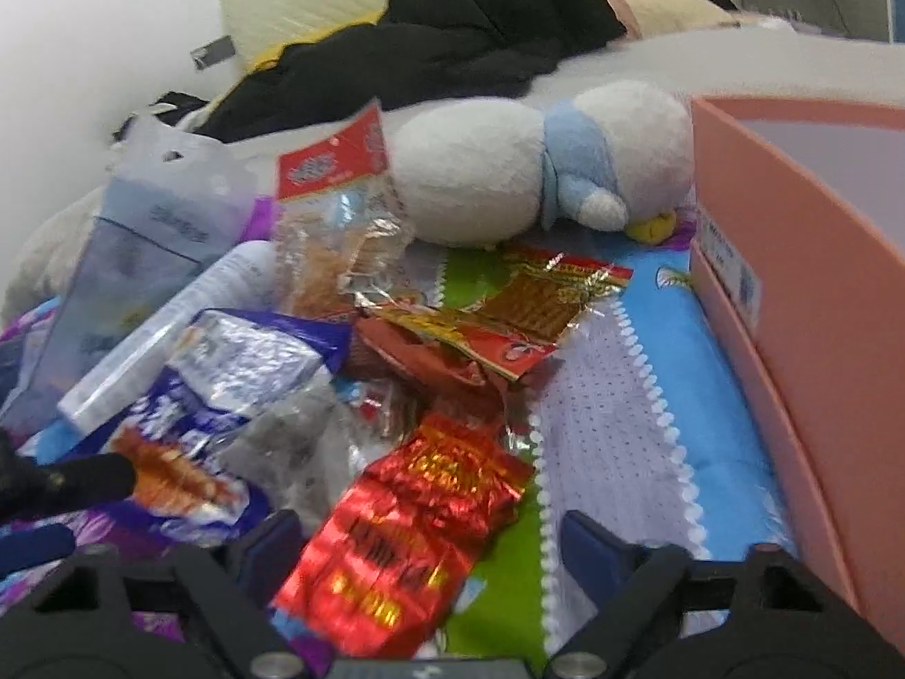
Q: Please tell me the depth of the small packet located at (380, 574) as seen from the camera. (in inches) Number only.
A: 7
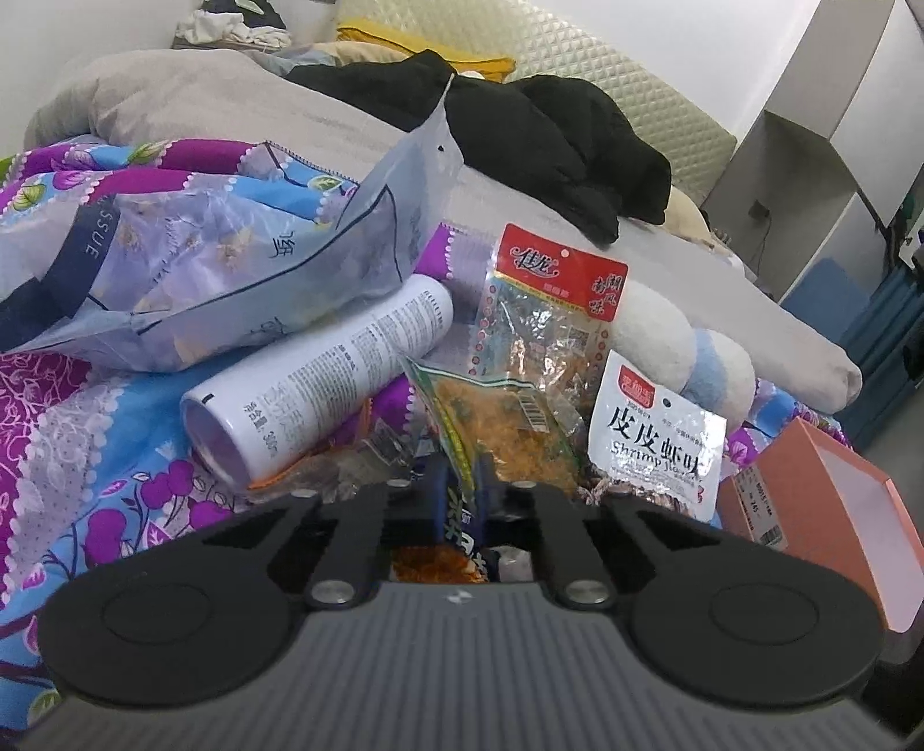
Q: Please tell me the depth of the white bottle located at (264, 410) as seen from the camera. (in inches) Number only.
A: 7
